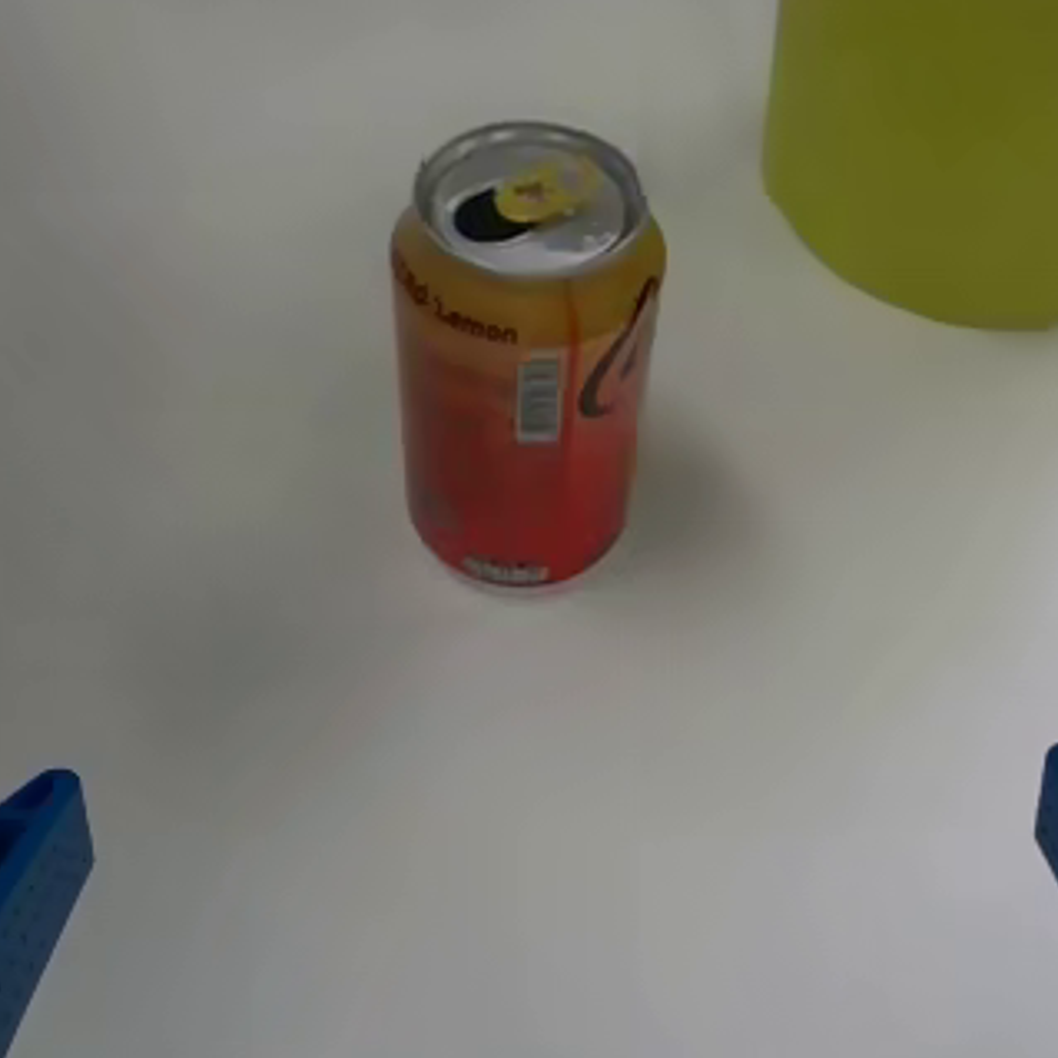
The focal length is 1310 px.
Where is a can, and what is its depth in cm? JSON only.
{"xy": [525, 293], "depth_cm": 29.1}
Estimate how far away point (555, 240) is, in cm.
29.6
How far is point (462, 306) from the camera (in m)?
0.295
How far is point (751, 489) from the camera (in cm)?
41.0
